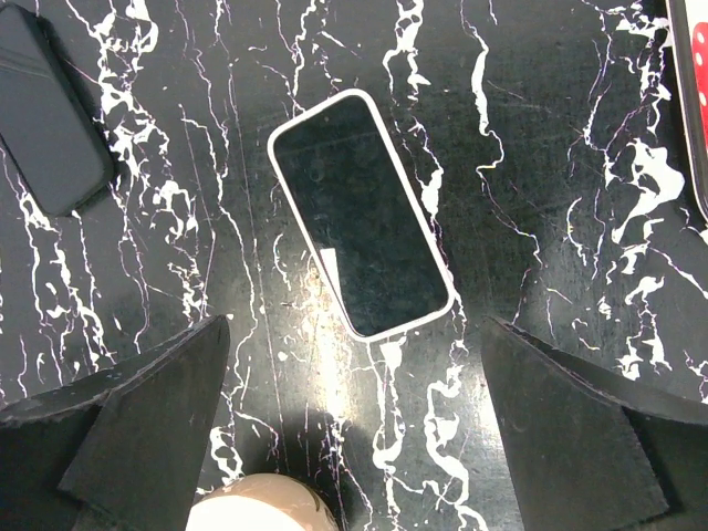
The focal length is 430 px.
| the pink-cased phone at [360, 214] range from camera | 0.275 m |
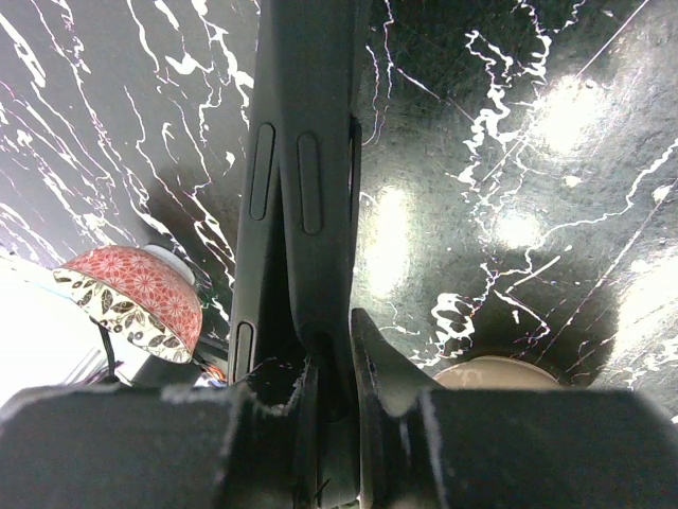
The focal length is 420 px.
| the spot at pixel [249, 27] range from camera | 0.152 m |
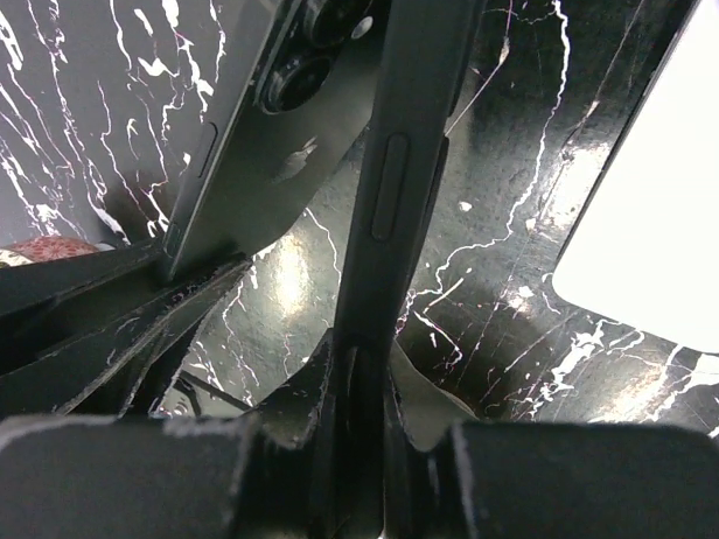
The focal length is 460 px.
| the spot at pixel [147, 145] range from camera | 0.259 m |
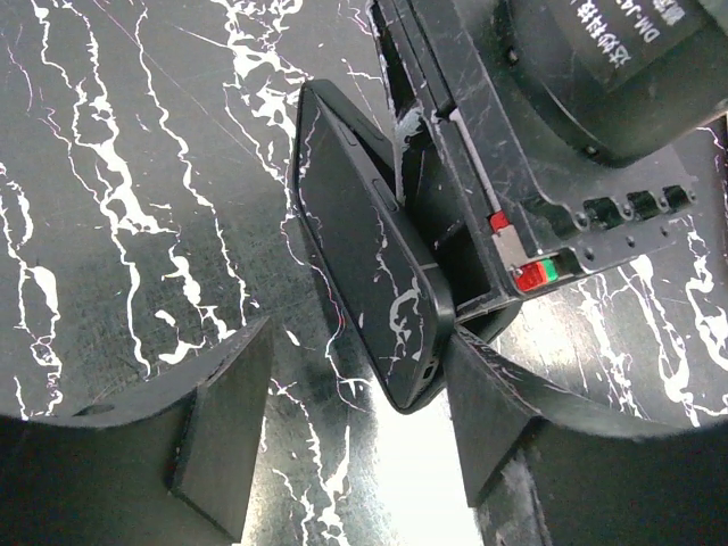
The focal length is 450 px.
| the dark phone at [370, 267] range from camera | 0.164 m |
